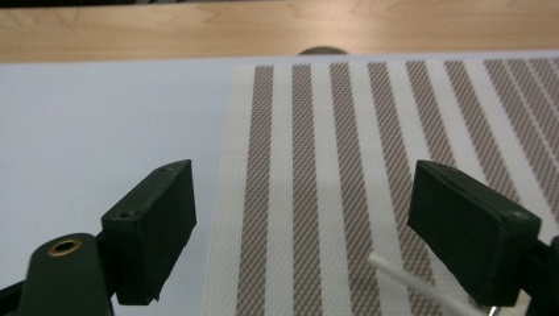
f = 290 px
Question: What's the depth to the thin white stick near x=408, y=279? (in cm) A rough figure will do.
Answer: 11 cm.

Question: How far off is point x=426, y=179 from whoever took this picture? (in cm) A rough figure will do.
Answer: 8 cm.

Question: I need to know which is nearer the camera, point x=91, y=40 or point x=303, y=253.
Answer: Point x=303, y=253.

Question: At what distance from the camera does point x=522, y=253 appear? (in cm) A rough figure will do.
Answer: 6 cm.

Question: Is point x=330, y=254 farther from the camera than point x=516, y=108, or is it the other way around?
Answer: Point x=516, y=108.

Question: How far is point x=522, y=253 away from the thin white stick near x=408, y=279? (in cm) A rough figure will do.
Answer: 6 cm.

